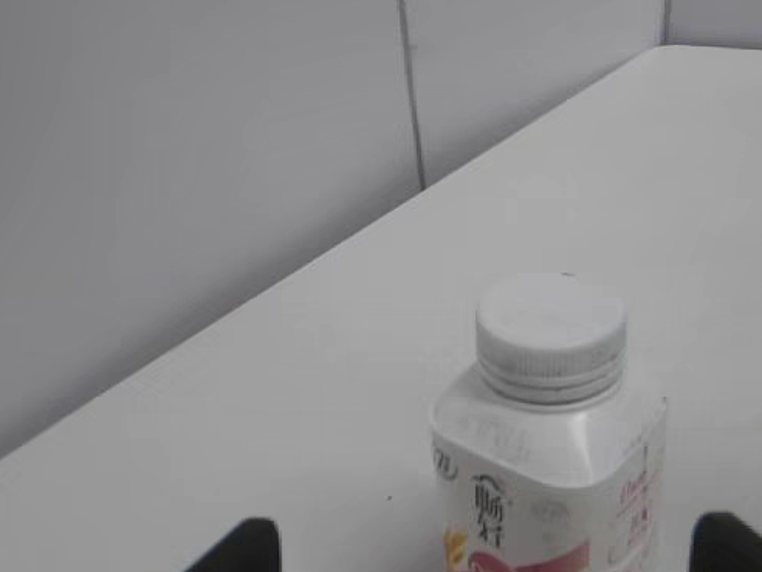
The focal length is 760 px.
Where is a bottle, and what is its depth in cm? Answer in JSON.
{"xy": [553, 544], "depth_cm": 19.7}
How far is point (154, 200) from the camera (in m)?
0.419
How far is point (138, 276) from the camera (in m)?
0.425
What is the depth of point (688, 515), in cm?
29.3
